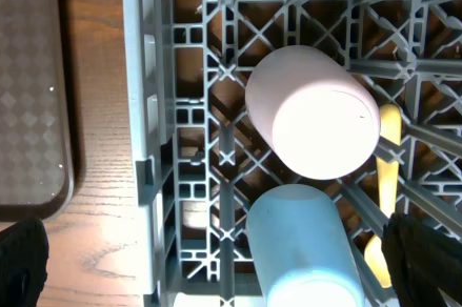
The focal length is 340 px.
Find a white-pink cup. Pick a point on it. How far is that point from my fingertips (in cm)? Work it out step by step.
Where the fingertips would meet: pixel (207, 244), depth ≈ 9.5 cm
White-pink cup: pixel (310, 105), depth ≈ 17.5 cm
Forward = object depth − fingertip depth = 17.5 − 9.5 = 8.0 cm
Right of the fingertips ≈ 5.3 cm
Down from the fingertips ≈ -4.2 cm
Straight-line distance = √(forward² + right² + down²) = √(8.0² + 5.3² + (-4.2)²) = 10.5 cm
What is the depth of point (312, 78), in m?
0.18
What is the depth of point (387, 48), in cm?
27.8
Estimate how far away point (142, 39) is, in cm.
20.4
